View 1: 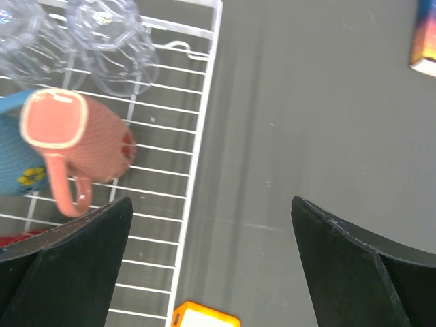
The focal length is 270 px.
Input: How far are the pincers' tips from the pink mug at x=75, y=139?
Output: about 131 mm
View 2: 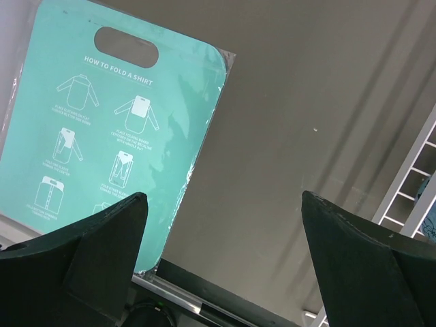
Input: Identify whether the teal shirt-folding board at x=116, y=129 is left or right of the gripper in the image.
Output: left
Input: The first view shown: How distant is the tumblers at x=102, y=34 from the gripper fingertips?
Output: about 206 mm
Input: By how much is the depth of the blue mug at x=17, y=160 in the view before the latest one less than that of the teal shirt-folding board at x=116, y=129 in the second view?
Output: 88 mm
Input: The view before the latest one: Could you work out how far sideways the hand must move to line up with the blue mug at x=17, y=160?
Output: 180 mm to the left
